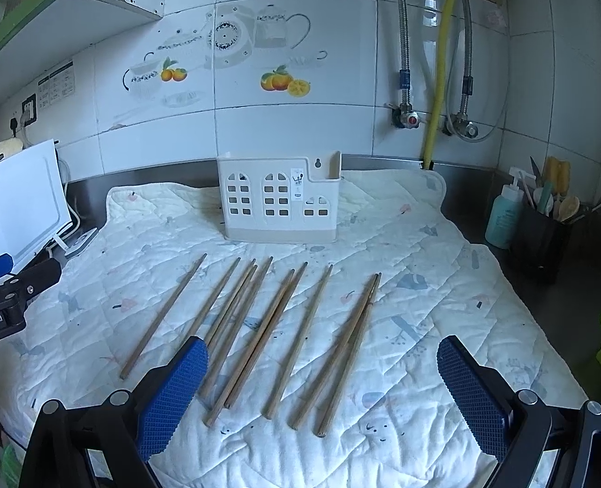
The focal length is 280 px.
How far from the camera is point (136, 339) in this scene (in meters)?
0.27

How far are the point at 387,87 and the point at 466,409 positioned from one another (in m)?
0.58

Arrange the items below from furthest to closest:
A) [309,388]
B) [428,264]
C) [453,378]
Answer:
[428,264]
[309,388]
[453,378]

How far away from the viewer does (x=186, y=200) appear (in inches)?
22.89

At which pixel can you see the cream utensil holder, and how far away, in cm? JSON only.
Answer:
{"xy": [280, 196], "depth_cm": 42.9}

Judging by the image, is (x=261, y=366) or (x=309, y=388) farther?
(x=261, y=366)

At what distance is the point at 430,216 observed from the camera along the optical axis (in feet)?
1.82

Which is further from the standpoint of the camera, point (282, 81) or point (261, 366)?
point (282, 81)

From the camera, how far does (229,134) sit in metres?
0.55

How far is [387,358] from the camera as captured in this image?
25.0 centimetres

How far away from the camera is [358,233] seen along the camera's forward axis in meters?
0.49

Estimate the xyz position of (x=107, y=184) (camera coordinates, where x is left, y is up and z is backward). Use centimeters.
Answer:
(49.2, 15.5, -58.6)

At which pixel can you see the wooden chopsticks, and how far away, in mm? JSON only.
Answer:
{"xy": [265, 338], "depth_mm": 277}

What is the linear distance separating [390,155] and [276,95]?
269 mm

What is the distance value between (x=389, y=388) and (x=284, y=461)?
4.42 inches

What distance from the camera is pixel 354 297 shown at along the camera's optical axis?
0.34m

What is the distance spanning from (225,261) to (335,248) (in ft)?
0.56

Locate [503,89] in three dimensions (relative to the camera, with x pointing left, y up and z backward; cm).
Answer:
(-46.2, 37.2, -45.9)

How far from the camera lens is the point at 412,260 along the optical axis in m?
0.40
